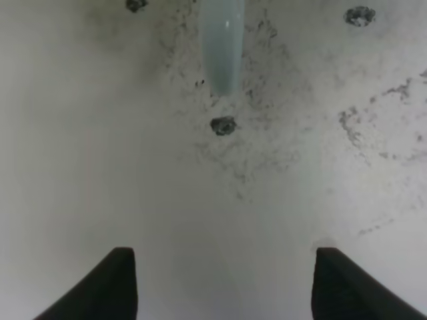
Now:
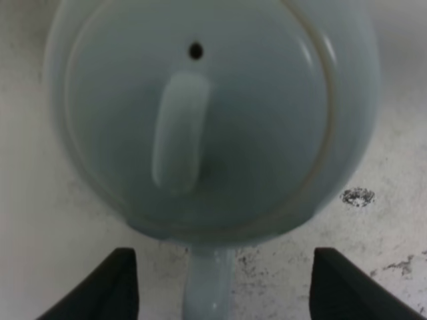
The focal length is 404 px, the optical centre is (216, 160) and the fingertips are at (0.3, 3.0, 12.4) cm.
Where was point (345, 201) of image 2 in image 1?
[348, 21]
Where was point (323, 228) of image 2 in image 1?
[327, 52]
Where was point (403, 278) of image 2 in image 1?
[402, 103]
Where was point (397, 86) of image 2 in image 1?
out of view
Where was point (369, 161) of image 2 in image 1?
out of view
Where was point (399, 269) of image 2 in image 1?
[398, 94]
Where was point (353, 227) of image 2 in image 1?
[355, 49]
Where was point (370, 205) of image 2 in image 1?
[371, 24]
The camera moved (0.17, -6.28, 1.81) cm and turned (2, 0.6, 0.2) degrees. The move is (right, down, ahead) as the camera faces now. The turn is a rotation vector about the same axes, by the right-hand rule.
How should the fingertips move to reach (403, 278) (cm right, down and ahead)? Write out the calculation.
Match in image 1: (402, 103)
Lens distortion: small
Without the rotation = (402, 103) rotated by (-2, -0.6, -0.2) degrees = (396, 117)
Parallax in y = 117 - 278 = -161 px
Pixels from centre = 117 - 160 = -43 px
Depth = (focal length · move down - pixels from centre · move ahead) / parallax = (404 · (-6.28) - (-43) · 1.81) / (-161) = (-2537.12 - (-77.83)) / (-161) = -2459.29 / (-161) = 15.3 cm
Right of the camera = (x - centre x) · depth / focal length = (403 - 216) · 15.3 / 404 = 7.1 cm
Down from the camera = (y - centre y) · depth / focal length = (278 - 160) · 15.3 / 404 = 4.5 cm
Offset = (right, down, depth) - fingertips = (7.1, 4.5, 15.3) - (0.3, 3.0, 12.4) = (6.8, 1.5, 2.9) cm
Would the fingertips close on that exact spot? no
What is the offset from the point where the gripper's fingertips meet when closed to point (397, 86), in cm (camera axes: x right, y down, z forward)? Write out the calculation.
Match in image 1: out of view, so can't triangulate
Depth by eye ≈ 14.1 cm
Right of the camera = (x - centre x) · depth / focal length = (397 - 216) · 14.1 / 404 = 6.3 cm
Down from the camera = (y - centre y) · depth / focal length = (86 - 160) · 14.1 / 404 = -2.6 cm
Offset = (right, down, depth) - fingertips = (6.3, -2.6, 14.1) - (0.3, 3.0, 12.4) = (6.0, -5.6, 1.7) cm
Would the fingertips close on that exact spot? no
